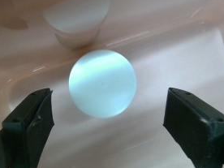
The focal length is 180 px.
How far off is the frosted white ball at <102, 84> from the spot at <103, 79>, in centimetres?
About 0.3 cm, straight-line.
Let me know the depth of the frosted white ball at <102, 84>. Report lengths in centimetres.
Approximately 10.3 cm.
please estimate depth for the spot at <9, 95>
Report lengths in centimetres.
The camera is 14.1 cm from the spot at <9, 95>.
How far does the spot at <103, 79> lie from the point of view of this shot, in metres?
Looks like 0.103 m.
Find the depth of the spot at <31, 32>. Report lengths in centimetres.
About 14.1 cm.
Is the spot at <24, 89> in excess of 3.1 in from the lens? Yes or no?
Yes.
